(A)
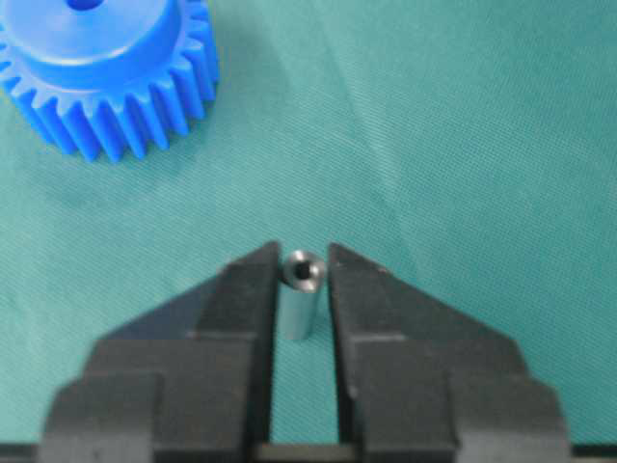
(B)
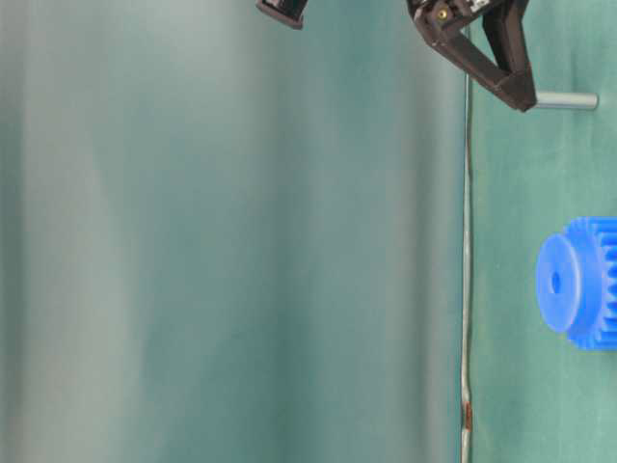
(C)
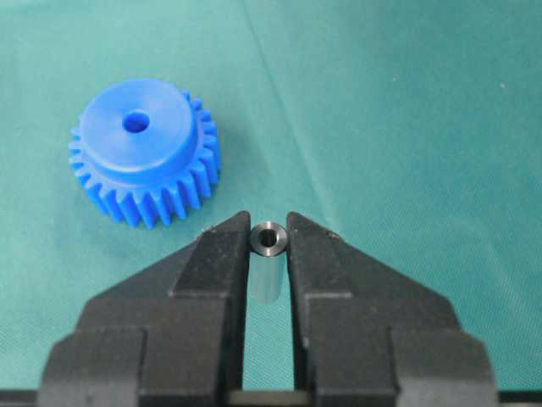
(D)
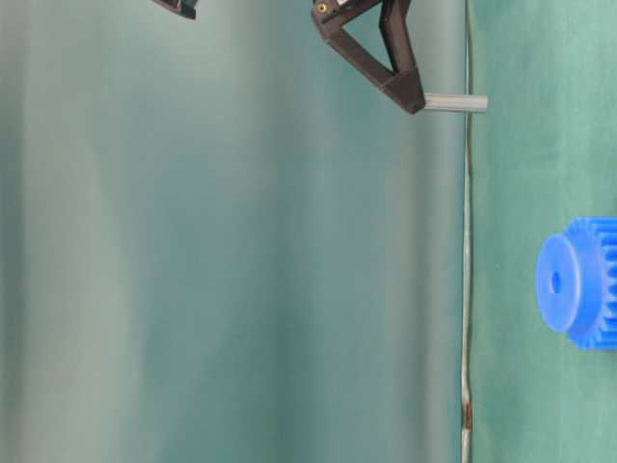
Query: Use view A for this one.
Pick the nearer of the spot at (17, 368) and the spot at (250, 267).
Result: The spot at (250, 267)
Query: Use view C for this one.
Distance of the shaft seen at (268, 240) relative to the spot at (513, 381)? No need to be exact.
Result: About 179 mm
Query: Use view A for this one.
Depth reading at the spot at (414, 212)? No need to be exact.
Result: About 225 mm
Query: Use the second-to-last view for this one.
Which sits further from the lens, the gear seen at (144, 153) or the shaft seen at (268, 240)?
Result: The gear
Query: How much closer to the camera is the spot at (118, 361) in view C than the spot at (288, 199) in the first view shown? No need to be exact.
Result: 149 mm
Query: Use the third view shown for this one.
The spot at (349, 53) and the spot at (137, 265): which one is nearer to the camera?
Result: The spot at (137, 265)
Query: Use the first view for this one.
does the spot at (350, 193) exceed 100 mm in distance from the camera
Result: Yes
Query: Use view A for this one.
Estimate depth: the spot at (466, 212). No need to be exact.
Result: About 225 mm
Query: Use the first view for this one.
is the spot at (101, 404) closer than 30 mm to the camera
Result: No
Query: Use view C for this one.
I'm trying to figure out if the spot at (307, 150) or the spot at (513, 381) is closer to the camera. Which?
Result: The spot at (513, 381)
